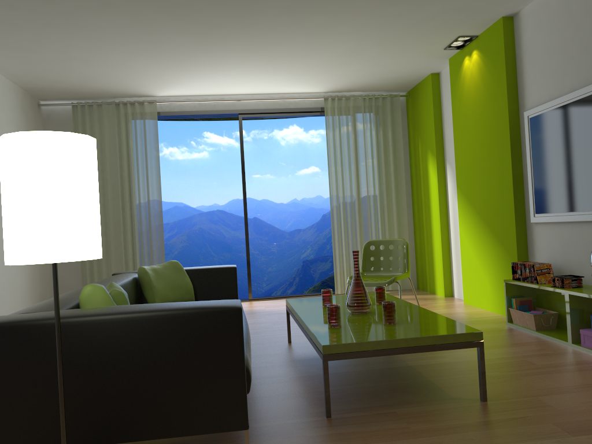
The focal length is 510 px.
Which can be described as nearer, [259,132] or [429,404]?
[429,404]

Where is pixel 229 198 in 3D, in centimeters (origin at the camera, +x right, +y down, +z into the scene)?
(-166, -58, 1273)

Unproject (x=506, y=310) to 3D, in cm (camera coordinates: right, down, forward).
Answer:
(176, 74, 428)

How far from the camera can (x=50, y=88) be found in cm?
577

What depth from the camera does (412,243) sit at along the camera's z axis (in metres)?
6.88

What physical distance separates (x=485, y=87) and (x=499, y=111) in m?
0.35

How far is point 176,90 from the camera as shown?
20.1 ft

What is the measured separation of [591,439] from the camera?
80.5 inches

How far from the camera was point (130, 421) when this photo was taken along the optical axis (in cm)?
192

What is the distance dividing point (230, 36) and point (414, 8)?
62.6 inches

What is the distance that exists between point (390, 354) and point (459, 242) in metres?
3.58

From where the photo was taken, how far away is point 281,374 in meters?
3.20

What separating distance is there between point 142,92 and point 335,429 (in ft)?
16.4

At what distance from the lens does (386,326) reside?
2781mm

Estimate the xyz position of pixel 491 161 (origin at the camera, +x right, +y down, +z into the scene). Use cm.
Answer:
(181, -57, 475)

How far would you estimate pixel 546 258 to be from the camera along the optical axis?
4.18m

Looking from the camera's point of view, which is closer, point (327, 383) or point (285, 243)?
point (327, 383)

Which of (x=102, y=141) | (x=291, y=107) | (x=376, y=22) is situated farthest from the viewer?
(x=291, y=107)

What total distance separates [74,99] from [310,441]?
18.1 ft

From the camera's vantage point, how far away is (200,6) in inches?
153

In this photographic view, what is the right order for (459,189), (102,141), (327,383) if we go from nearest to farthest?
(327,383) → (459,189) → (102,141)

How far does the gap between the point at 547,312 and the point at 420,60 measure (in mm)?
2931

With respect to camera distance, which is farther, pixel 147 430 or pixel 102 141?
pixel 102 141
